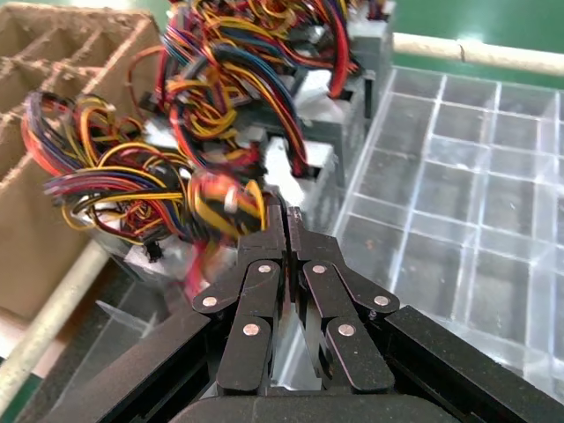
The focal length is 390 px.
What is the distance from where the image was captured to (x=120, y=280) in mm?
480

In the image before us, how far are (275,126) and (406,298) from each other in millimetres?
244

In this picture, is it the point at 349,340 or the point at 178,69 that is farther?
the point at 178,69

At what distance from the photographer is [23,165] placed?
361mm

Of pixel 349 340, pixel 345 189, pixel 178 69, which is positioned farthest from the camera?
pixel 345 189

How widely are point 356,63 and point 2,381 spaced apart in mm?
491

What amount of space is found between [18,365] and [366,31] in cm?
54.9

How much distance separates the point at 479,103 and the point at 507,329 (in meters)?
0.346

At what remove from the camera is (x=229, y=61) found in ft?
0.954

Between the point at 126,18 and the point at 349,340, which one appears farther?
the point at 126,18

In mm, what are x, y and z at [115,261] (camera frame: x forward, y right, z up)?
(440, -196, -59)

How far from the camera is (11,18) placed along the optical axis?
1.855ft

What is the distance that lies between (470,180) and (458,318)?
0.197 metres

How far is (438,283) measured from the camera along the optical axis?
17.86 inches

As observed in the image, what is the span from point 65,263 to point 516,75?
686mm

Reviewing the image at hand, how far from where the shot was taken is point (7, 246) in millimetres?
355

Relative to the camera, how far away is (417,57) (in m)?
0.639

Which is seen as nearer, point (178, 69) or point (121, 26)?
point (178, 69)

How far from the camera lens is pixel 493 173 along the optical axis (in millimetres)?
534

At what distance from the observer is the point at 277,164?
1.235 feet

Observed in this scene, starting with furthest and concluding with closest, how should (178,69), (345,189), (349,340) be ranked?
(345,189), (178,69), (349,340)

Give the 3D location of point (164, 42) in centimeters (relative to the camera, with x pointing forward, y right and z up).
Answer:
(32.9, -10.3, 14.7)

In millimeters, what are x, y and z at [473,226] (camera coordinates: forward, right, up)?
(491, 237, -19)
